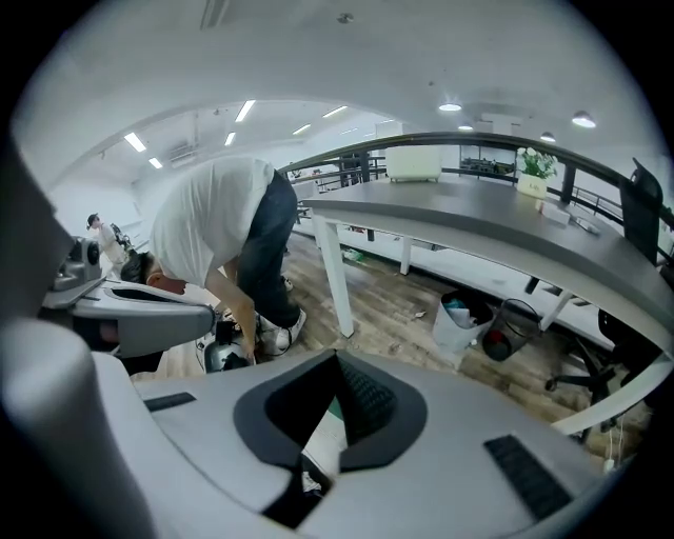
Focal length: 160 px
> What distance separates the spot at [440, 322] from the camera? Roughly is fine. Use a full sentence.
Along the camera's viewing axis, the spot at [440, 322] is 66 cm out.
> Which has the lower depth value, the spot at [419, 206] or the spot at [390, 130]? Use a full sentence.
Measured from the camera, the closer of the spot at [419, 206] and the spot at [390, 130] is the spot at [419, 206].
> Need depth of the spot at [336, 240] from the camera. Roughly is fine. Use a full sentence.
The camera is separated from the spot at [336, 240] by 54 cm.
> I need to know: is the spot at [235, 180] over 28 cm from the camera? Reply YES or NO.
YES
